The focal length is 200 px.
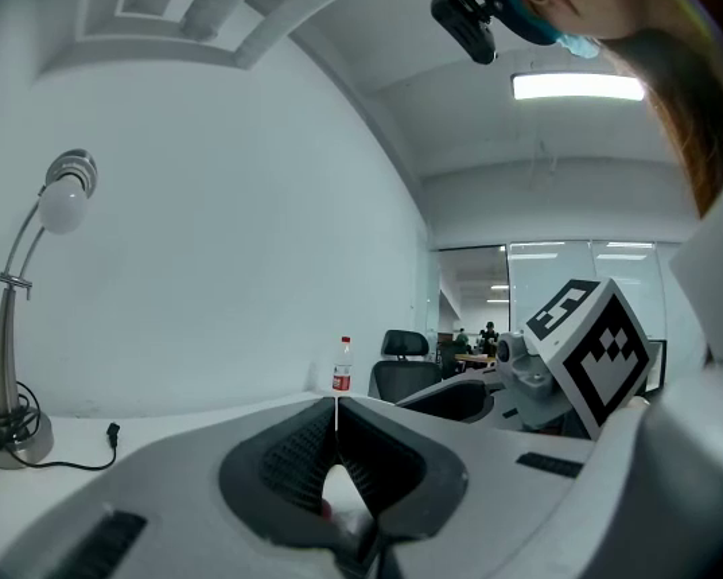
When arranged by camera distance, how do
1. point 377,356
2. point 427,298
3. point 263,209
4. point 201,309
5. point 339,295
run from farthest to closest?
point 427,298, point 377,356, point 339,295, point 263,209, point 201,309

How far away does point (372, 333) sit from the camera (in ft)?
3.804

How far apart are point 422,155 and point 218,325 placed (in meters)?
3.033

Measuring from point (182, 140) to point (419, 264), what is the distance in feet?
6.679

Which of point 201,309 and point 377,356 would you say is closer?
point 201,309

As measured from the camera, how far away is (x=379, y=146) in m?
1.364

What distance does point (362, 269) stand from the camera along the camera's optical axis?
3.512 ft

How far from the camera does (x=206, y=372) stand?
1.304 feet

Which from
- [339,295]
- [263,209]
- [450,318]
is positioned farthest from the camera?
[450,318]

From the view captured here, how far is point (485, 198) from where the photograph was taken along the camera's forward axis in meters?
2.462

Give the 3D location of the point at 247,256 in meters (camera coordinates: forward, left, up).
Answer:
(0.515, 0.319, 0.096)

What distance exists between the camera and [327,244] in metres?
0.827

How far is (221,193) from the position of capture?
44.3cm

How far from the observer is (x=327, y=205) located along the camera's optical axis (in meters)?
0.835

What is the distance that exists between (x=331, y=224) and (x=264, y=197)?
0.339m

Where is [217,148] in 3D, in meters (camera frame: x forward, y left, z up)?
(0.419, 0.385, 0.401)

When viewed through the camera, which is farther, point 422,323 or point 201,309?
point 422,323

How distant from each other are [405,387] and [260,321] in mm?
1029

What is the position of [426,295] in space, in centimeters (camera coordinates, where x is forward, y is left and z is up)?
(216.7, -69.5, -6.2)

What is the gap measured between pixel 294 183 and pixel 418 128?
2.286m

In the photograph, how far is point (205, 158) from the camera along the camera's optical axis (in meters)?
0.394

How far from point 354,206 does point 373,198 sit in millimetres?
267

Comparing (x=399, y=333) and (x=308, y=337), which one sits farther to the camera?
(x=399, y=333)
